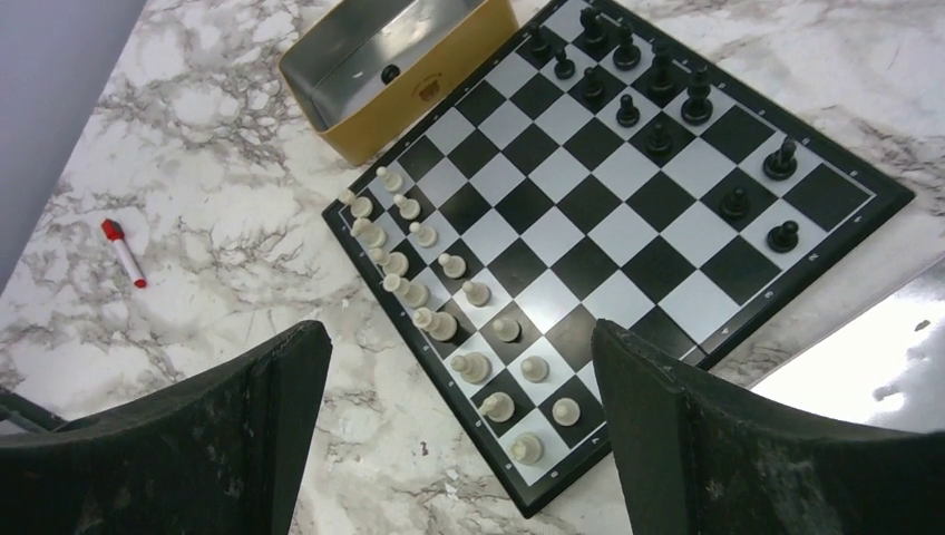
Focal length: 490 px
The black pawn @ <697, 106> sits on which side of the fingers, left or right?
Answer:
right
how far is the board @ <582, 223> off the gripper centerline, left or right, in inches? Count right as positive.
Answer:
3.0
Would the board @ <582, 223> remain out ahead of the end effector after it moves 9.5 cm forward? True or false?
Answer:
True.
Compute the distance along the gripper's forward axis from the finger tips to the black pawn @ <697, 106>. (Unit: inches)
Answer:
7.7
